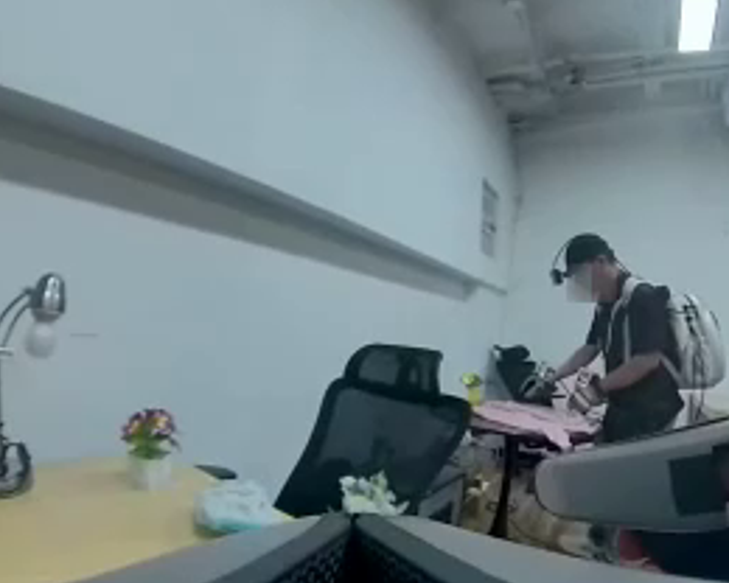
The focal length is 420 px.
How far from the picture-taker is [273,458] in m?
1.546

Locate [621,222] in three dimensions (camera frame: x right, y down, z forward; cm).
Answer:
(224.6, -61.0, 338.3)

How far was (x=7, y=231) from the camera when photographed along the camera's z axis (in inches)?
31.45

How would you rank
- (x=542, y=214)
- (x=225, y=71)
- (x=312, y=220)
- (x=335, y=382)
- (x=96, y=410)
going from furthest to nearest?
(x=542, y=214)
(x=312, y=220)
(x=335, y=382)
(x=225, y=71)
(x=96, y=410)

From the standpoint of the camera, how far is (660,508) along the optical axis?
0.114 metres

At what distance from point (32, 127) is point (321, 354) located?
4.344ft

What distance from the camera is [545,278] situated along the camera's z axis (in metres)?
3.650

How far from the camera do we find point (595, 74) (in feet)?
9.738

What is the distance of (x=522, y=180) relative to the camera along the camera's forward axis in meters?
3.900

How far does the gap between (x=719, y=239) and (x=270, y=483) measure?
3.775 meters

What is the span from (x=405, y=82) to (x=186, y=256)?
1.520 m

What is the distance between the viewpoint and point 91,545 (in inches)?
18.70

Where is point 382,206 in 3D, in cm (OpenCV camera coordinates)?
(8.4, -39.1, 190.5)

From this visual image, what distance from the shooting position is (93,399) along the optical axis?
0.983 meters

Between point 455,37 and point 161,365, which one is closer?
point 161,365

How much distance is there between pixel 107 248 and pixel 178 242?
22.6cm

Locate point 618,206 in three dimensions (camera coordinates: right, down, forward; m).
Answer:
(2.244, -0.765, 3.413)

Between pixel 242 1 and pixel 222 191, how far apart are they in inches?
24.94

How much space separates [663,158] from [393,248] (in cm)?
290.1

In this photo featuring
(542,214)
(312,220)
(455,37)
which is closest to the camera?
(312,220)

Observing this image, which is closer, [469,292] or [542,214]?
[469,292]

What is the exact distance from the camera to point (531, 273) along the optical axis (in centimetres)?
372.1

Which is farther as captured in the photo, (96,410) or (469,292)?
(469,292)
